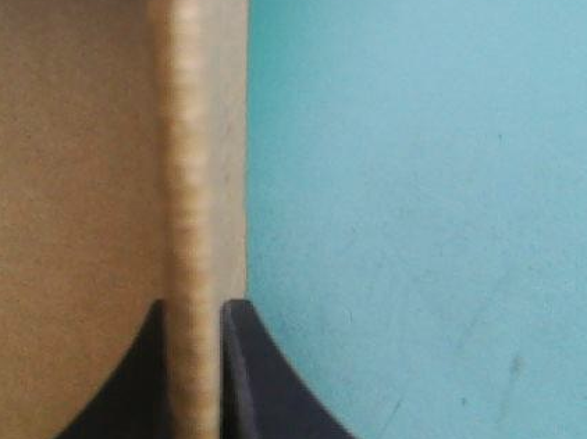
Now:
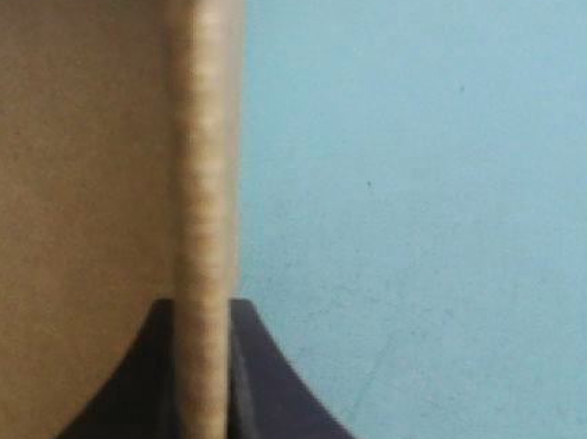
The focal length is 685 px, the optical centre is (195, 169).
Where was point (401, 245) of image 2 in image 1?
[526, 192]
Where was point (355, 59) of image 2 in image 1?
[496, 26]
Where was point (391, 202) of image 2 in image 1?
[520, 154]
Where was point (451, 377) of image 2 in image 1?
[563, 308]
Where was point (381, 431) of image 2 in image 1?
[493, 346]
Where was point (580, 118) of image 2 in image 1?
out of view
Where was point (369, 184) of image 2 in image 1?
[500, 136]
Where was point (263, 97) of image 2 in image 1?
[406, 55]
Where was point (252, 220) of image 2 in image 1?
[388, 158]
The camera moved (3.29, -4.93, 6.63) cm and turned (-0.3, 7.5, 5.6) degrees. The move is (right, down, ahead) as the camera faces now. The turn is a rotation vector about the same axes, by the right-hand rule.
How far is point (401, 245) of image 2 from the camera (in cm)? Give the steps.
Match in image 1: (526, 192)
Lens distortion: small
With the camera's turn undone = (526, 192) rotated by (0.3, -7.5, -5.6) degrees = (422, 161)
Parallax in y = 161 - 245 = -84 px
Pixels from centre = 161 - 169 = -8 px
Depth = (focal length * move down - pixels from centre * move ahead) / parallax = (685 * (-4.93) - (-8) * 6.63) / (-84) = (-3377.05 - (-53.04)) / (-84) = -3324.01 / (-84) = 39.6 cm
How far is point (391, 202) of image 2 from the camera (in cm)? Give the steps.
Match in image 1: (520, 154)
Lens distortion: small
With the camera's turn undone = (520, 154) rotated by (0.3, -7.5, -5.6) degrees = (413, 125)
Parallax in y = 125 - 202 = -77 px
Pixels from centre = 125 - 169 = -44 px
Depth = (focal length * move down - pixels from centre * move ahead) / parallax = (685 * (-4.93) - (-44) * 6.63) / (-77) = (-3377.05 - (-291.72)) / (-77) = -3085.33 / (-77) = 40.1 cm
